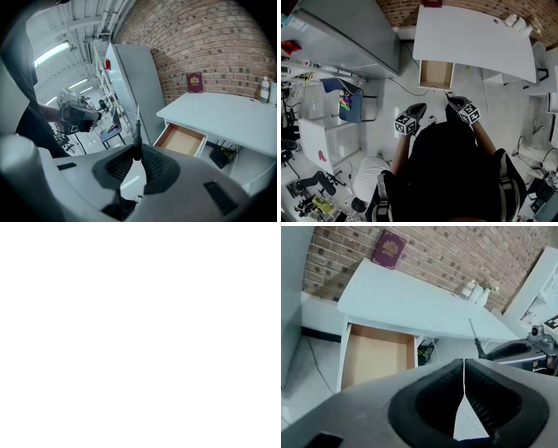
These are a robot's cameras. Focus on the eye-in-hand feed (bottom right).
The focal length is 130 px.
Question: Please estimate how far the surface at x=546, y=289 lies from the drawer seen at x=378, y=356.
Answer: 198.7 cm.

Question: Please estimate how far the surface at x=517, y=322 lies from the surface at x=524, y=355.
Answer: 156.8 cm.

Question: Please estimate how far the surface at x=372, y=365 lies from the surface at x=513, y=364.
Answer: 54.5 cm.

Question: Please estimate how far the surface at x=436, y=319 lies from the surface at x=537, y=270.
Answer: 162.5 cm.

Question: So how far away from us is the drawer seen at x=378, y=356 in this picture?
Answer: 62.6 cm.

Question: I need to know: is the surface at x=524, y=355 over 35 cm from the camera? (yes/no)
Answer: No.

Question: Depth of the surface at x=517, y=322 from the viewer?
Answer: 133.9 cm.

